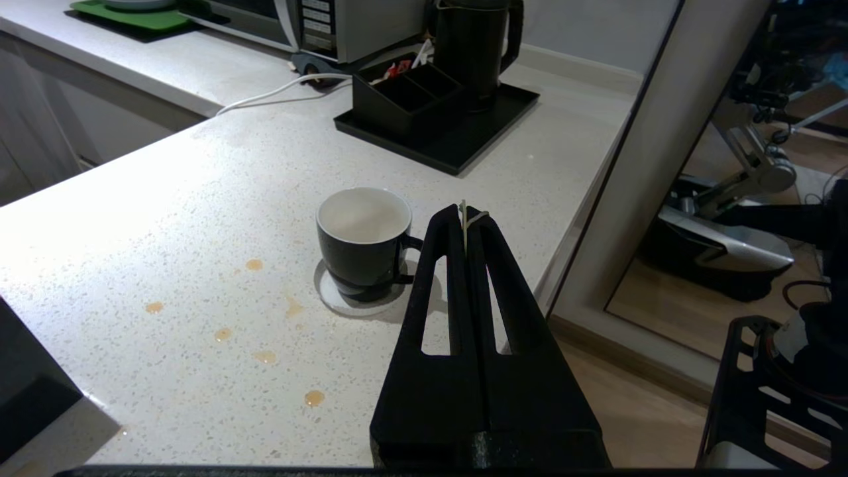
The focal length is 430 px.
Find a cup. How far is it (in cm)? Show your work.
Position in the image: (363, 216)
Edges: (350, 188), (388, 293)
Size in pixels = sqrt((388 - 350)**2 + (293 - 188)**2) = 112 px
Physical size ~ 11.4 cm
Distance from the camera = focal length * physical size / size in pixels = 430 * 11.4 / 112 = 43.8 cm
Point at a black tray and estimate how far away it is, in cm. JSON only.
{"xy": [448, 153], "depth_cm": 68.7}
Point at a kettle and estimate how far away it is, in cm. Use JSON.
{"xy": [464, 42], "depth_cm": 72.7}
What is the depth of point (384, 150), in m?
0.686
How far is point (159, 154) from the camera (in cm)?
62.7
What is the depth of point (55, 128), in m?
1.300
